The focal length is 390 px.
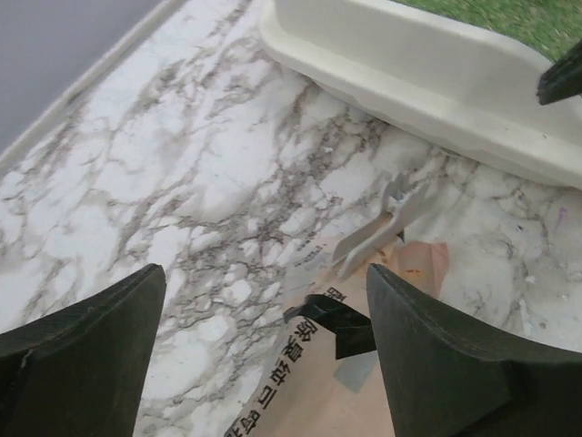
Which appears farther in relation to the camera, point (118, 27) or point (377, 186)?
point (118, 27)

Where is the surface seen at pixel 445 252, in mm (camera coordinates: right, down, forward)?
(141, 31, 361)

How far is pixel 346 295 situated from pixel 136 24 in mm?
507

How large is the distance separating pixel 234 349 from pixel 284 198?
0.518 ft

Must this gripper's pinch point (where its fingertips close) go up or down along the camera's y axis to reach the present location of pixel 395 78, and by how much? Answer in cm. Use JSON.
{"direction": "up", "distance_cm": 13.7}

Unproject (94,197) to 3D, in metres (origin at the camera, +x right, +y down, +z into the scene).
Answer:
(-0.234, -0.025, 0.462)

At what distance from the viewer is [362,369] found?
218mm

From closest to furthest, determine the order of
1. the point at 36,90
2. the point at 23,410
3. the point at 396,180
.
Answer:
1. the point at 23,410
2. the point at 396,180
3. the point at 36,90

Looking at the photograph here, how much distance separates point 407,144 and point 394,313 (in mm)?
318

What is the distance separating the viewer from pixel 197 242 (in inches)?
16.37

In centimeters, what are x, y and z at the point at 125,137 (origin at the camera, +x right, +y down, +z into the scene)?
(-20.4, -9.9, 48.0)

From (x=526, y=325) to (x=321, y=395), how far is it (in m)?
0.222

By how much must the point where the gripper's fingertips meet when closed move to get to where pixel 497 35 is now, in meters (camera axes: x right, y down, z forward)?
(0.148, -0.143, 0.115)

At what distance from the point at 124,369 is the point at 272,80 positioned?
1.340 feet

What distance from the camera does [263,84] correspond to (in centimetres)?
46.2

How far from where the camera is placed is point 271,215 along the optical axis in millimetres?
408

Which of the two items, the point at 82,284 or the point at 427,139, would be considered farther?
the point at 82,284

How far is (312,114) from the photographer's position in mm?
436

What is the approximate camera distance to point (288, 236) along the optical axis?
397mm

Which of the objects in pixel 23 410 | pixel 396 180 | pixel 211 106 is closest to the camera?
pixel 23 410

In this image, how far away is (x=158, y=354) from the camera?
386 mm

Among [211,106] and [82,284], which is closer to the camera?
[82,284]

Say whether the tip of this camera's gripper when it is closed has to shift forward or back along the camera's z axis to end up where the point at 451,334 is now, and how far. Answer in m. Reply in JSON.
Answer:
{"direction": "back", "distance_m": 0.066}

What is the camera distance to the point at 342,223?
15.37 inches

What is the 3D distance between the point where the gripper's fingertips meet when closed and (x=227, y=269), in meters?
0.258

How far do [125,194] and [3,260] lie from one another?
17.2cm

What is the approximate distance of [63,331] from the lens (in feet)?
0.271
